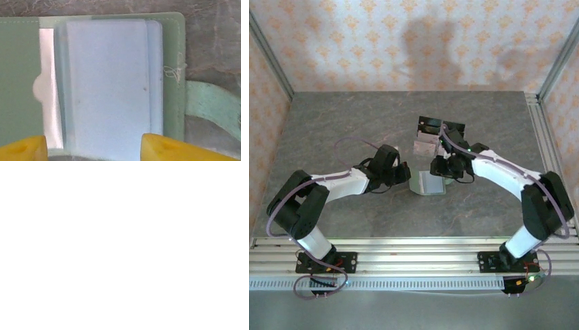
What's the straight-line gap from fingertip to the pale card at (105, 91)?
7.0 cm
